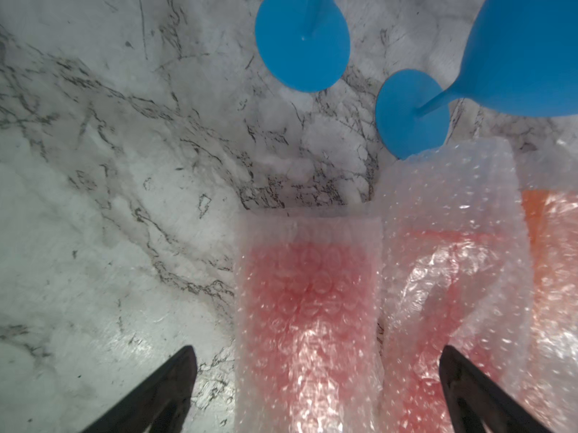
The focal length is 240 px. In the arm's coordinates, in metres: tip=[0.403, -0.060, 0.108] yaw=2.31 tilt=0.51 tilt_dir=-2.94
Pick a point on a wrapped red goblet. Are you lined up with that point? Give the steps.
Wrapped red goblet: at (306, 299)
Where the gripper would land: (301, 336)
Offset right in the image ≈ 0.003 m
Offset up in the image ≈ 0.016 m
Image right, in the arm's axes = (cos(yaw), sin(yaw)) = (cos(2.31), sin(2.31)) = (-0.674, 0.739)
Image up, in the arm's axes = (-sin(yaw), cos(yaw)) = (-0.739, -0.674)
Move = offset right × image right + offset up × image up = 0.003 × (-0.674, 0.739) + 0.016 × (-0.739, -0.674) = (-0.014, -0.009) m
Target = tip + move = (0.403, -0.060) + (-0.014, -0.009) = (0.389, -0.069) m
Length of the move = √((-0.014)² + (-0.009)²) = 0.017 m
Lined up (within 0.02 m)? 0.017 < 0.02, so yes
